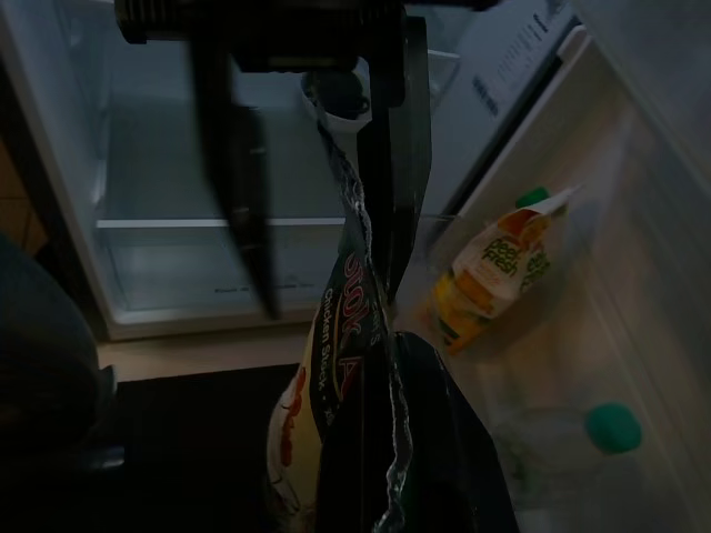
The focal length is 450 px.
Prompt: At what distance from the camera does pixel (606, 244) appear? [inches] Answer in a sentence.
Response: Pixel (606, 244) is at a depth of 14.9 inches.

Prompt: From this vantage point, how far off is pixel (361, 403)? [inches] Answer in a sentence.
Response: The distance between the lens and pixel (361, 403) is 3.0 inches.

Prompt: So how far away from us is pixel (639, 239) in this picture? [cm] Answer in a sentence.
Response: Measured from the camera, pixel (639, 239) is 35.0 centimetres away.

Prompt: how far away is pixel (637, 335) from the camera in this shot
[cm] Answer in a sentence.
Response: The camera sees pixel (637, 335) at a depth of 34.7 centimetres.

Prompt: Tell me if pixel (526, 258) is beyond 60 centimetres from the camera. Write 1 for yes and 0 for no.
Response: 0

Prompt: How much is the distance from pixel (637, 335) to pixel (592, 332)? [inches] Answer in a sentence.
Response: Between pixel (637, 335) and pixel (592, 332), the distance is 1.6 inches.

